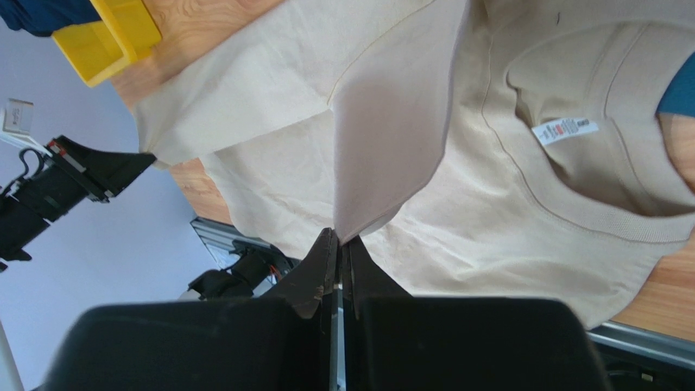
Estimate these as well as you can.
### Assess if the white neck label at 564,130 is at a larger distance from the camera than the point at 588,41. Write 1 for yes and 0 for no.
1

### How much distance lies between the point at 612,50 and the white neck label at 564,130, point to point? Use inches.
2.2 in

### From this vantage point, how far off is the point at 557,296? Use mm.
333 mm

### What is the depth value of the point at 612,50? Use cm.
20.4 cm

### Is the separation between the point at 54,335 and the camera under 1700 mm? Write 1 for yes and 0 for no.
1

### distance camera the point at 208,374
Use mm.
30 mm

